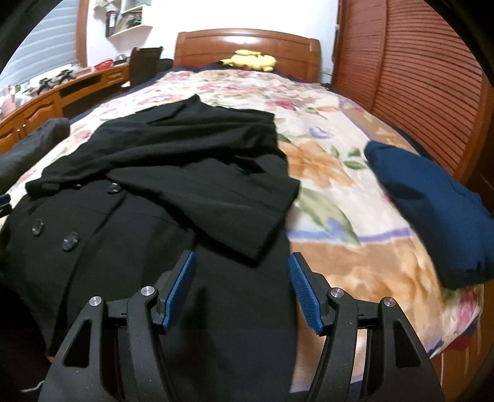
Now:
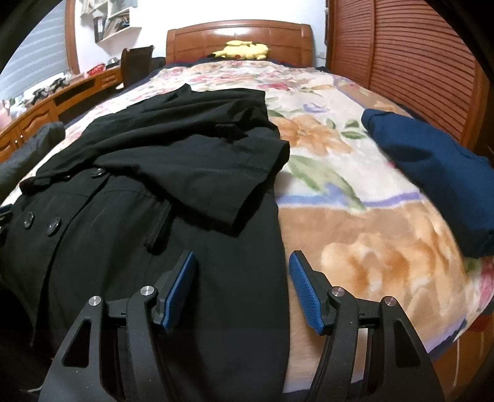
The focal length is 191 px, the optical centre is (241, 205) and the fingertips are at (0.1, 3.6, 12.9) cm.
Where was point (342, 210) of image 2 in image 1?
[340, 245]
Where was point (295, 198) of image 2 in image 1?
[302, 233]
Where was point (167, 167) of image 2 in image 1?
[191, 197]
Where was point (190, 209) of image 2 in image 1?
[215, 241]
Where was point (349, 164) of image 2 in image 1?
[349, 197]
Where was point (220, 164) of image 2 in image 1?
[241, 199]
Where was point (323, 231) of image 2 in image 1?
[324, 264]
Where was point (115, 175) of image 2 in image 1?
[132, 194]
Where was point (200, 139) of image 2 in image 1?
[216, 165]
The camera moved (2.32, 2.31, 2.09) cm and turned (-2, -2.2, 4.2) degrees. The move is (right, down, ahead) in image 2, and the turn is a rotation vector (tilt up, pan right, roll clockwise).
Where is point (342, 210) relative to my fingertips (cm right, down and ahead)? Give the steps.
In image 1: (340, 245)
Lens distortion: too large to triangulate
Depth by eye ≈ 15.3 cm
Right of the camera ≈ 9.0 cm
Down from the camera ≈ 0.5 cm
From the fingertips = (right, down, depth) - fingertips = (9.0, 0.5, 15.3) - (0.1, 3.6, 12.9) = (8.9, -3.1, 2.4) cm
Is that point where the fingertips would close? no
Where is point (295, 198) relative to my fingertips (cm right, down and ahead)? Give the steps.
In image 1: (302, 233)
Lens distortion: small
Without the rotation = (302, 233) rotated by (2, 2.2, -4.2) degrees = (312, 222)
Shift in y = 222 - 198 = 24 px
Pixels from centre = 222 - 205 = 17 px
Depth = (focal length · move down - pixels from centre · move ahead) / shift = (191 · 2.31 - 17 · 2.09) / 24 = (441.21 - 35.53) / 24 = 405.68 / 24 = 16.9 cm
Right of the camera = (x - centre x) · depth / focal length = (295 - 241) · 16.9 / 191 = 4.8 cm
Down from the camera = (y - centre y) · depth / focal length = (198 - 205) · 16.9 / 191 = -0.6 cm
From the fingertips = (right, down, depth) - fingertips = (4.8, -0.6, 16.9) - (0.1, 3.6, 12.9) = (4.7, -4.2, 4.0) cm
Is that point where the fingertips would close? no
